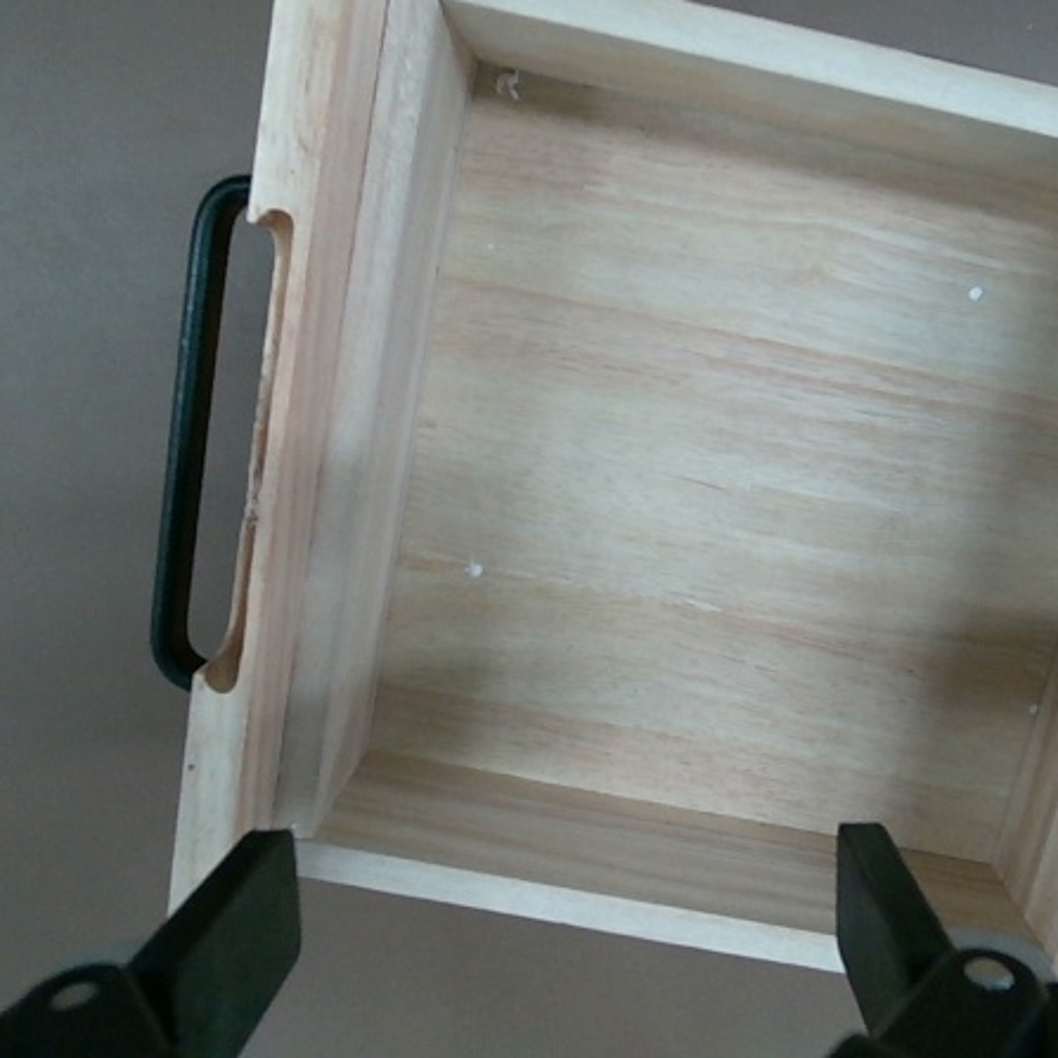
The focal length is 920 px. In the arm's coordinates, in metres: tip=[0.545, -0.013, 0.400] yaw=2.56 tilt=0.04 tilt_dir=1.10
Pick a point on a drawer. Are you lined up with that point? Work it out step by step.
Drawer: pixel (718, 491)
Where the gripper would land: (592, 534)
Offset right in the picture ≈ 0.048 m
Offset up in the picture ≈ 0.016 m
Picture right, in the arm's axes = (cos(yaw), sin(yaw)) = (cos(2.56), sin(2.56)) = (-0.836, 0.549)
Picture up, in the arm's axes = (-sin(yaw), cos(yaw)) = (-0.549, -0.836)
Move = offset right * picture right + offset up * picture up = 0.048 * (-0.836, 0.549) + 0.016 * (-0.549, -0.836) = (-0.049, 0.013) m
New position = tip + move = (0.545, -0.013) + (-0.049, 0.013) = (0.496, 0.000) m
Distance to move = sqrt((-0.049)^2 + 0.013^2) = 0.051 m
Lined up (within 0.02 m)? 0.051 >= 0.02, so no
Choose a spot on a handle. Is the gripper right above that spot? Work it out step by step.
Handle: pixel (197, 431)
Where the gripper would land: (592, 534)
Offset right in the picture ≈ -0.124 m
Offset up in the picture ≈ 0.048 m
Picture right, in the arm's axes = (cos(yaw), sin(yaw)) = (cos(2.56), sin(2.56)) = (-0.836, 0.549)
Picture up, in the arm's axes = (-sin(yaw), cos(yaw)) = (-0.549, -0.836)
Move = offset right * picture right + offset up * picture up = -0.124 * (-0.836, 0.549) + 0.048 * (-0.549, -0.836) = (0.077, -0.108) m
New position = tip + move = (0.545, -0.013) + (0.077, -0.108) = (0.622, -0.121) m
Distance to move = sqrt(0.077^2 + (-0.108)^2) = 0.133 m
Lined up (within 0.02 m)? 0.133 >= 0.02, so no
